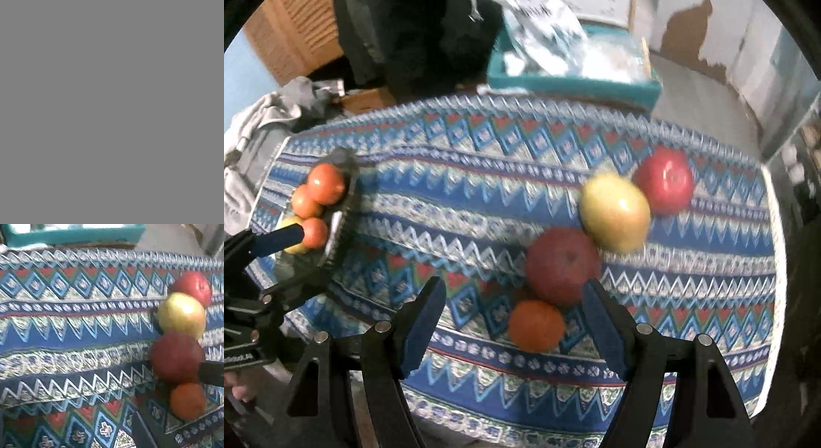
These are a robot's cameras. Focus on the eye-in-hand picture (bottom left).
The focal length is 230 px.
[INFO] the teal bin near [67, 232] depth (from camera) (meters): 0.44
[INFO] the surface at [3, 345] depth from viewpoint (meters): 0.23
[INFO] closer: the surface at [97, 298] or the surface at [183, 345]: surface at [183, 345]
[INFO] front-most of the surface at [55, 444], the blue patterned tablecloth near [67, 332]: surface at [55, 444]
[INFO] camera range to the surface at [169, 367] (meters): 0.27
[INFO] the dark red apple near [175, 357] depth from viewpoint (meters): 0.26
[INFO] less depth (the surface at [121, 269] vs the surface at [14, 407]): surface at [14, 407]
[INFO] range the blue patterned tablecloth near [67, 332] to the surface at [183, 345] (meters): 0.14
